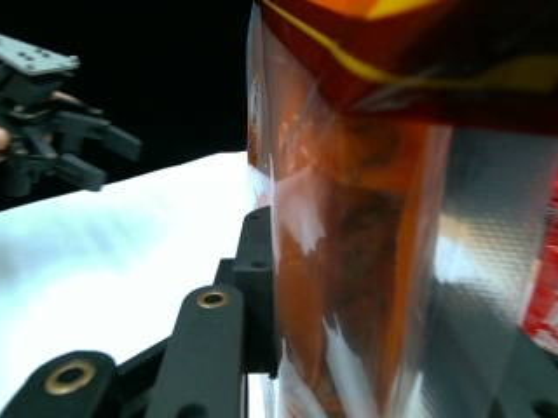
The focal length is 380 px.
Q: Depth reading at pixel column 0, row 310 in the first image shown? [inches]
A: It's roughly 14.9 inches from the lens.
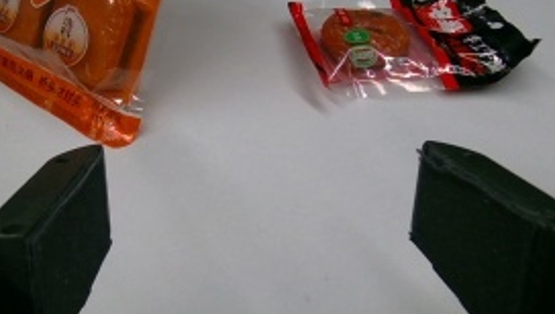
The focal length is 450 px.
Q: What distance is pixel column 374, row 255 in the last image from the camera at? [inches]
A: Looks like 8.3 inches.
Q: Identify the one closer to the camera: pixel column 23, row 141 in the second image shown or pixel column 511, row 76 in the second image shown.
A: Pixel column 23, row 141 in the second image shown sits closer.
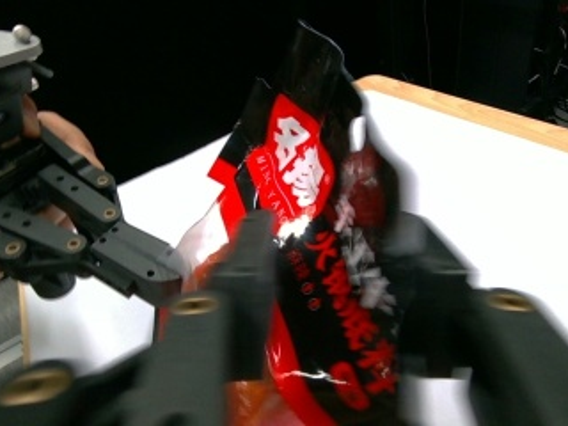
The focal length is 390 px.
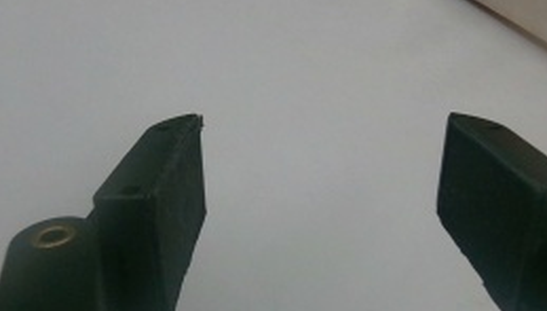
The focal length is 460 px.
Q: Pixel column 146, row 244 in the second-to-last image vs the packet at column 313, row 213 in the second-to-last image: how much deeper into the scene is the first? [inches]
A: by 2.5 inches
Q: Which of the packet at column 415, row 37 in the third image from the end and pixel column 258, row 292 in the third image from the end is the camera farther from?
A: The packet at column 415, row 37 in the third image from the end is further away.
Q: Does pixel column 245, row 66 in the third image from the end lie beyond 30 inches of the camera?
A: No.
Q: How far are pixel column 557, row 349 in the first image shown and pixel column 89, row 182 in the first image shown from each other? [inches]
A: Approximately 14.8 inches.
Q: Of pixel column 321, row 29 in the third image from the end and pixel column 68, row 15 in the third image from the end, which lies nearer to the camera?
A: It's pixel column 68, row 15 in the third image from the end.
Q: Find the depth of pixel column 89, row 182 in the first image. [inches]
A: Maybe 14.1 inches.
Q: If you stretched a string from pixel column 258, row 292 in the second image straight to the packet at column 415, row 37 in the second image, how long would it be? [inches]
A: roughly 8.5 inches
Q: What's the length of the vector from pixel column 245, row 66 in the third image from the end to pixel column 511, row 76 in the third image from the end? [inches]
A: About 7.1 inches, straight-line.
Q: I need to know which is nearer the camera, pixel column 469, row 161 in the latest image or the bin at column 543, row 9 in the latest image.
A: pixel column 469, row 161 in the latest image
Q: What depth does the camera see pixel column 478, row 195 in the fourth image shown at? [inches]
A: About 3.5 inches from the camera.
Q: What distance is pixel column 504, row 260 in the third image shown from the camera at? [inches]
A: Maybe 11.6 inches.
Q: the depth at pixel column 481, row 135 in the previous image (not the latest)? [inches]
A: Pixel column 481, row 135 in the previous image (not the latest) sits about 16.7 inches away.
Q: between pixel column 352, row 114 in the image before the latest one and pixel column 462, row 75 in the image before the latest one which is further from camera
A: That's pixel column 462, row 75 in the image before the latest one.
